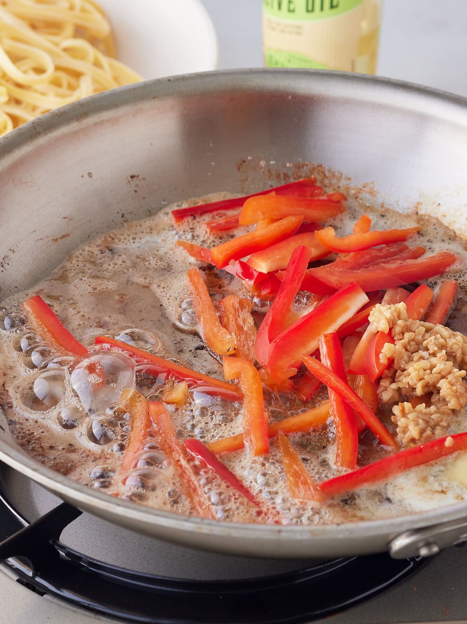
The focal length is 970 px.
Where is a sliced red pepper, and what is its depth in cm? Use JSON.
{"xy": [385, 272], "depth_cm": 50.3}
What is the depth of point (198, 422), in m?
0.461
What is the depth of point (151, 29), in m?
0.711
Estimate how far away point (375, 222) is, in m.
0.562
